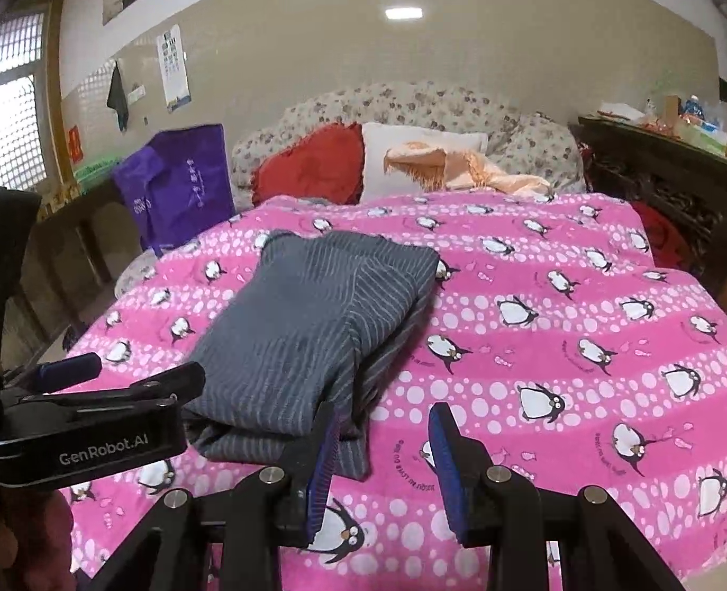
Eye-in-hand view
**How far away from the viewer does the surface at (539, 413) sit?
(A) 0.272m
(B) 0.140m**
(A) 0.272m

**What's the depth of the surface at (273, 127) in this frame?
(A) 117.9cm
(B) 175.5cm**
(A) 117.9cm

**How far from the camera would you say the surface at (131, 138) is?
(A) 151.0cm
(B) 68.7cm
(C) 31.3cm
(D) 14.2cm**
(A) 151.0cm

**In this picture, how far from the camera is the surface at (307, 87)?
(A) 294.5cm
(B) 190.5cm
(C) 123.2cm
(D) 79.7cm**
(C) 123.2cm

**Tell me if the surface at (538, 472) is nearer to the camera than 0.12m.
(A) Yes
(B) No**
(B) No

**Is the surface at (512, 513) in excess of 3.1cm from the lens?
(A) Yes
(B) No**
(A) Yes

